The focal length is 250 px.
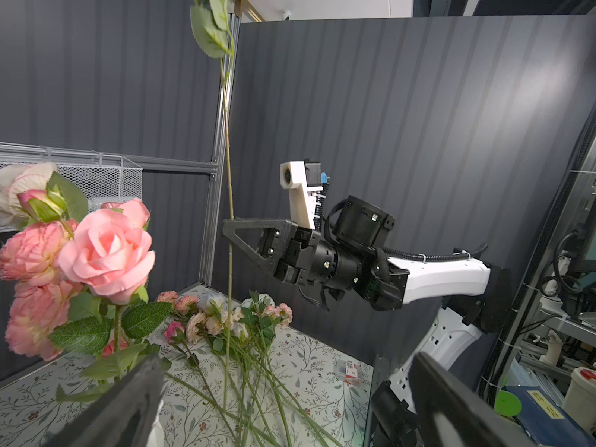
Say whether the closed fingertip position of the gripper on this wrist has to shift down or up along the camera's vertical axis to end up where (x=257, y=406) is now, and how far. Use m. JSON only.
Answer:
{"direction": "down", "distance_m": 0.351}

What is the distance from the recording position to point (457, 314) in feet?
1.594

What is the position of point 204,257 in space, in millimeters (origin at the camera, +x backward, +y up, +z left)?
(-1049, -136, 402)

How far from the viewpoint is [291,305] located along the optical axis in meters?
0.946

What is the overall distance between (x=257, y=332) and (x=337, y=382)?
0.862ft

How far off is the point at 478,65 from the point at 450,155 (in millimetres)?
205

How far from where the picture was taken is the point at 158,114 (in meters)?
0.704

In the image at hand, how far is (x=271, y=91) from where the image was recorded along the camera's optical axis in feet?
2.790

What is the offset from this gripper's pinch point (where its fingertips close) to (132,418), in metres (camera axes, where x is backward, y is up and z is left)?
(0.019, -0.005, 0.046)

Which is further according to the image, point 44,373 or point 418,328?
point 418,328

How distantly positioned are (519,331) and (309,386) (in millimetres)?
559

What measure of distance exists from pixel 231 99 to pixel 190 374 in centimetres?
84.0

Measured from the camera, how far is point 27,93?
17.65 inches

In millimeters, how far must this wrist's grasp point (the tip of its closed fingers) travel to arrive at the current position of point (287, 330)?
829

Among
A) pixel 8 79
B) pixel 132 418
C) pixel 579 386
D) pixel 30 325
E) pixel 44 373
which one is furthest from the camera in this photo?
pixel 579 386

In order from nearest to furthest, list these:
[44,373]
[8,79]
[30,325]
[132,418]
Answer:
1. [132,418]
2. [30,325]
3. [8,79]
4. [44,373]

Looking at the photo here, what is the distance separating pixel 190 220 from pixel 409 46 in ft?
2.844

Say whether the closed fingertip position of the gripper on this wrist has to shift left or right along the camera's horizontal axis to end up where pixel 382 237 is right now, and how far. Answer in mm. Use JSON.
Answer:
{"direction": "right", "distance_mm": 125}

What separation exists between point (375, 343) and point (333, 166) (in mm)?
566

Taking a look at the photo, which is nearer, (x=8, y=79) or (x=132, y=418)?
(x=132, y=418)

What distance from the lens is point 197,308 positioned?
0.818m

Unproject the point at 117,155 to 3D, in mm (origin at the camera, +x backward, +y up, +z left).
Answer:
(-618, 163, 463)

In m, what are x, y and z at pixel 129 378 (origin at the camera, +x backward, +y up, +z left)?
(-0.076, -0.045, 0.053)

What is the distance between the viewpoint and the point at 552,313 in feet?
2.110

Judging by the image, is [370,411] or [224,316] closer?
[370,411]

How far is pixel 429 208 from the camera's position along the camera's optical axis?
0.729 meters

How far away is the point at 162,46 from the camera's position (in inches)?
26.08
